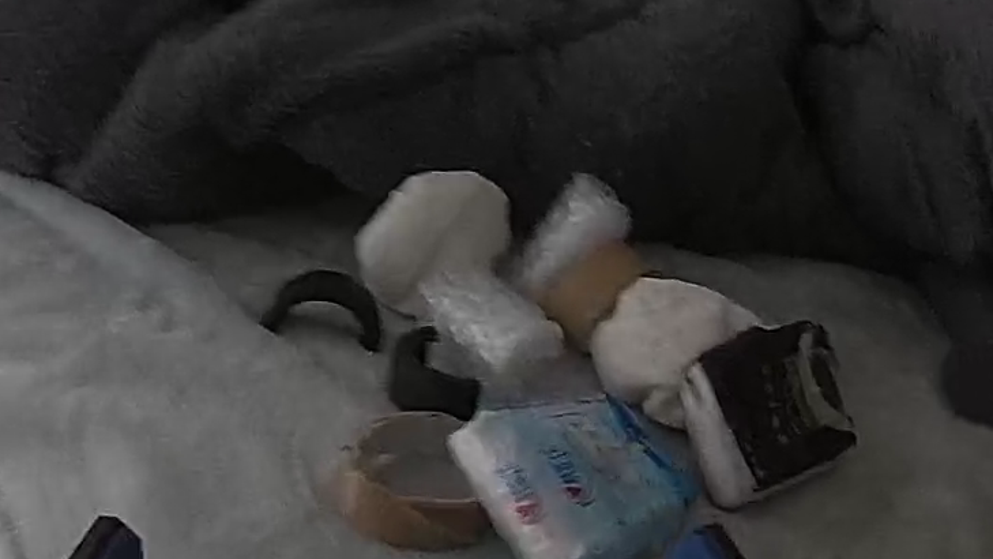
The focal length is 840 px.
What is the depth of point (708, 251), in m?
0.451
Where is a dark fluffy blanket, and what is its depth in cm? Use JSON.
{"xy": [548, 77], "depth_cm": 40.5}
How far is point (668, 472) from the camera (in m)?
0.263
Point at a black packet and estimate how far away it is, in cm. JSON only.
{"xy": [779, 411], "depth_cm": 28.3}
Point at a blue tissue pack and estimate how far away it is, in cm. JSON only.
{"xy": [568, 486], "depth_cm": 23.5}
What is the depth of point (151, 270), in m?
0.358
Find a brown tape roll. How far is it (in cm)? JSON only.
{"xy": [405, 486], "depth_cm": 24.4}
